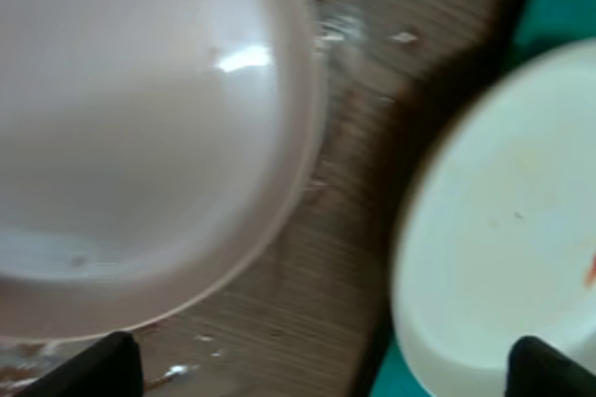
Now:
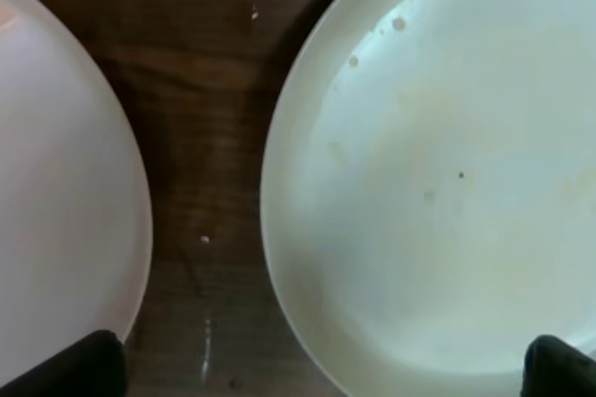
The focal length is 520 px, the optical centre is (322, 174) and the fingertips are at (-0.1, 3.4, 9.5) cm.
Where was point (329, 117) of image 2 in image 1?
[460, 146]
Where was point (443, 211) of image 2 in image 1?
[499, 235]
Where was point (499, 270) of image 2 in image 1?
[509, 289]
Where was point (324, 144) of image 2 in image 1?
[454, 164]
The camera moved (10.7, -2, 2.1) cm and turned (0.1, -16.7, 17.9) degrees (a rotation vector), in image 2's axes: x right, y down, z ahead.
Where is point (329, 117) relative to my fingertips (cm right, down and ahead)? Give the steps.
Match in image 1: (460, 146)
Lens distortion: small
Corrected for the turn = (460, 146) rotated by (-0.1, 16.7, -17.9) degrees = (620, 71)
Parallax in x = 620 - 329 = 291 px
Pixels from centre = 620 - 322 = 298 px
Depth = (focal length * move right - pixels from centre * move ahead) / parallax = (520 * 10.7 - 298 * 2.1) / 291 = (5564 - 625.8) / 291 = 4938.2 / 291 = 17.0 cm
Right of the camera = (x - centre x) * depth / focal length = (329 - 322) * 17.0 / 520 = 0.2 cm
Down from the camera = (y - centre y) * depth / focal length = (117 - 174) * 17.0 / 520 = -1.9 cm
Offset = (right, down, depth) - fingertips = (0.2, -1.9, 17.0) - (-0.1, 3.4, 9.5) = (0.3, -5.3, 7.5) cm
Between the fingers? no
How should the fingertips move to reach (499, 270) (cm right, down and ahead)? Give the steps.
Match in image 1: (509, 289)
Lens distortion: small
Corrected for the turn = (509, 289) rotated by (-0.1, 16.7, -17.9) degrees = (738, 210)
Parallax in x = 738 - 499 = 239 px
Pixels from centre = 738 - 322 = 416 px
Depth = (focal length * move right - pixels from centre * move ahead) / parallax = (520 * 10.7 - 416 * 2.1) / 239 = (5564 - 873.6) / 239 = 4690.4 / 239 = 19.6 cm
Right of the camera = (x - centre x) * depth / focal length = (499 - 322) * 19.6 / 520 = 6.7 cm
Down from the camera = (y - centre y) * depth / focal length = (270 - 174) * 19.6 / 520 = 3.6 cm
Offset = (right, down, depth) - fingertips = (6.7, 3.6, 19.6) - (-0.1, 3.4, 9.5) = (6.8, 0.2, 10.1) cm
Between the fingers? no
